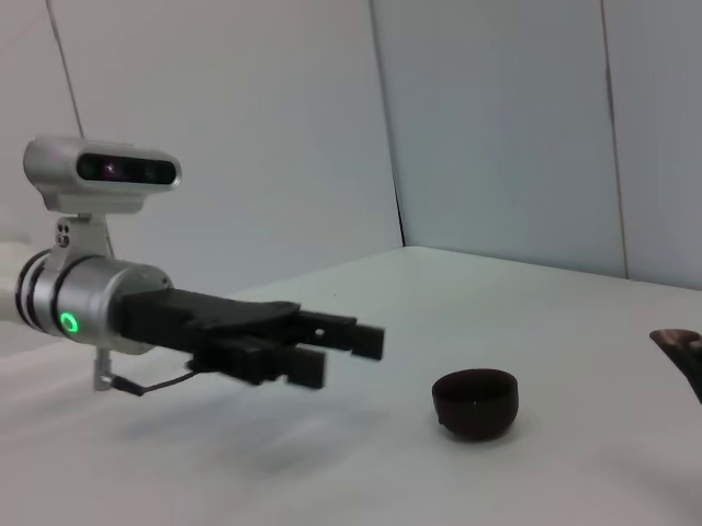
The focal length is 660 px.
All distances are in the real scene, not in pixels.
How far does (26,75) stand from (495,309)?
1.845 ft

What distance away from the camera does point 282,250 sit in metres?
0.909

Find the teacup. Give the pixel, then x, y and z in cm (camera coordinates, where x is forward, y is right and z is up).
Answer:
(474,402), at (40.5, 7.0, -8.4)

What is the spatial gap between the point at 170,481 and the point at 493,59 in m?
0.549

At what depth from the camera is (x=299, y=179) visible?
90.4 cm

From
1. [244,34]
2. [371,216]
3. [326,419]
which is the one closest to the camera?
[326,419]

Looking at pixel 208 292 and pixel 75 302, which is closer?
pixel 75 302

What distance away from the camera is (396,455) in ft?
1.395

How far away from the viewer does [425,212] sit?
94.3cm

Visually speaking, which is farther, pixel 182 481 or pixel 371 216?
pixel 371 216

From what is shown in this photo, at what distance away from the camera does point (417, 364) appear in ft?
1.821

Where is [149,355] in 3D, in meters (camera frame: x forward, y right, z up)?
(0.694, -0.217, -0.095)

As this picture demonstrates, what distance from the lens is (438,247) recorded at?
940mm

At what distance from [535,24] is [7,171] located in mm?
586

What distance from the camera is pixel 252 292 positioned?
2.897 feet

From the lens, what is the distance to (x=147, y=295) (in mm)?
428

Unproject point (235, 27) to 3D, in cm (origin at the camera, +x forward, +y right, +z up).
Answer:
(82.7, -15.2, 29.3)

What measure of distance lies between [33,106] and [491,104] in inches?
20.14
